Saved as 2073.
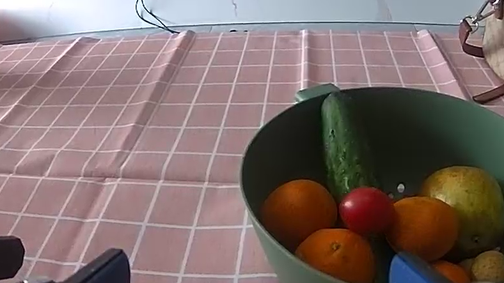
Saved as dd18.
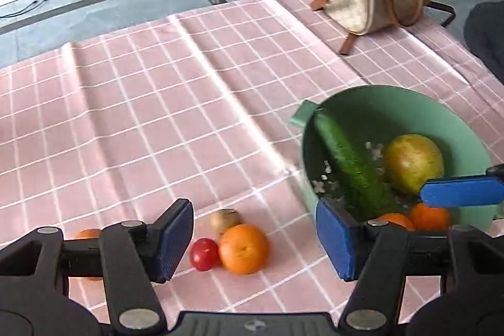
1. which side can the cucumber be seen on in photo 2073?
right
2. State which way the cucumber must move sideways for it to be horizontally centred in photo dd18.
left
